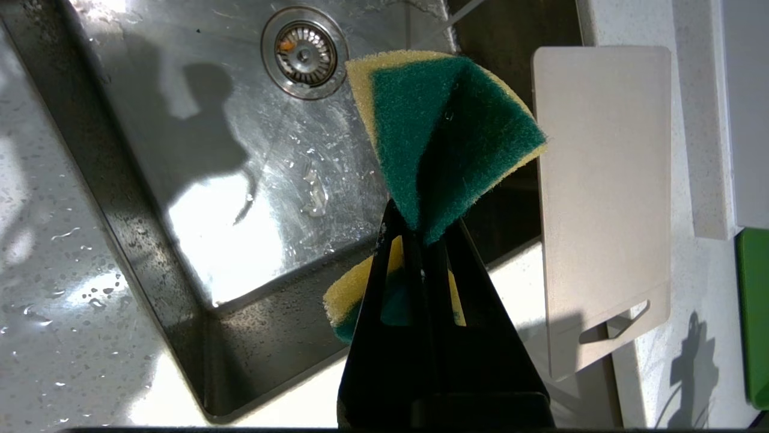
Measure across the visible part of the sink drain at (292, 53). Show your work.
Actual size ≈ 11.3 cm
Endpoints: (262, 53), (346, 53)
Size in the image = 346 − 262 = 84 px
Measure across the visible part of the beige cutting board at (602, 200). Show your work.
Actual size ≈ 37.7 cm
Endpoints: (601, 47), (604, 355)
Size in the image = √((604 − 601)² + (355 − 47)²) = 308 px
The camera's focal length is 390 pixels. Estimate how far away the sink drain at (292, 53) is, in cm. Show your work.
Distance = focal length × actual size ÷ size in the image = 390 × 11.3 ÷ 84 = 52.5 cm
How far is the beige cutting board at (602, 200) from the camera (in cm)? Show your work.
Distance = focal length × actual size ÷ size in the image = 390 × 37.7 ÷ 308 = 47.7 cm
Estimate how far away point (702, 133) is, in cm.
52.4
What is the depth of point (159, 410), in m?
0.27
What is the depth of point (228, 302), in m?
0.48
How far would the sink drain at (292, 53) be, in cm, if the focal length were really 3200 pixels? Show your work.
Distance = focal length × actual size ÷ size in the image = 3200 × 11.3 ÷ 84 = 430.5 cm
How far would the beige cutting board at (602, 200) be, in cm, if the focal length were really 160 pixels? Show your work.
Distance = focal length × actual size ÷ size in the image = 160 × 37.7 ÷ 308 = 19.6 cm
